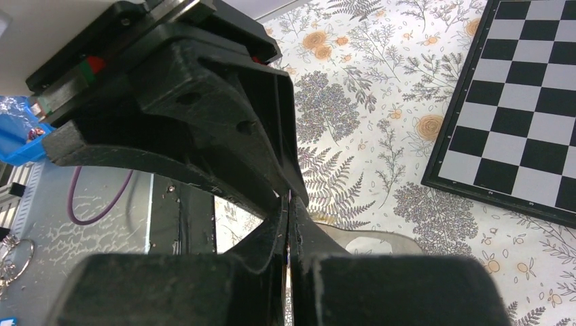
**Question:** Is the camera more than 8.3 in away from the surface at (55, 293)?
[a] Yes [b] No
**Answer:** a

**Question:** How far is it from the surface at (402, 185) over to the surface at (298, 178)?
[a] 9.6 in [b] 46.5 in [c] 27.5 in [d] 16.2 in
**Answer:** a

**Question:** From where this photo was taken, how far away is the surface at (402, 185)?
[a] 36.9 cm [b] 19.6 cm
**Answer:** a

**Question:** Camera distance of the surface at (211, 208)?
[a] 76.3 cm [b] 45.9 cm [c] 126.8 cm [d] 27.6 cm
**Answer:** b

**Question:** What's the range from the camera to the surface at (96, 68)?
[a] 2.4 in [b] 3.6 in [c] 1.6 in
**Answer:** b

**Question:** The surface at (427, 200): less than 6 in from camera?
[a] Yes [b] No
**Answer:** b

